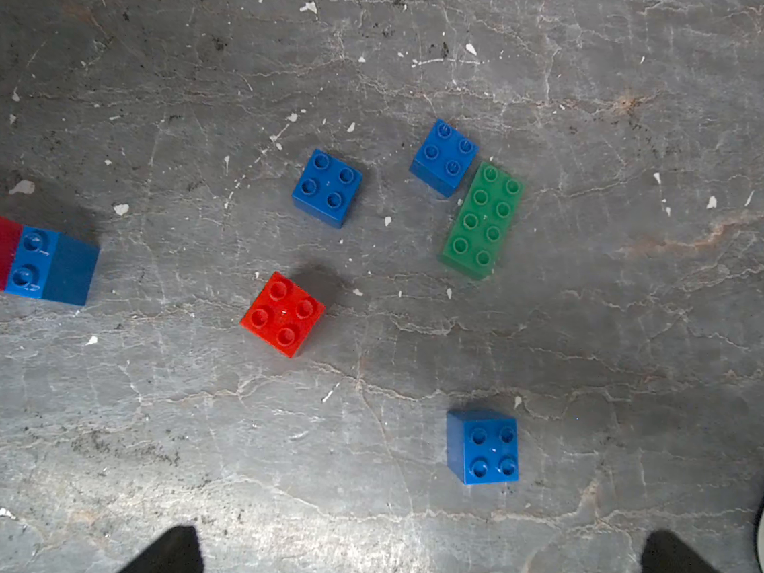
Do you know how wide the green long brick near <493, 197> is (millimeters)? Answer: 32
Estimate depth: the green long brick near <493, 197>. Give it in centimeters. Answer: 28.7
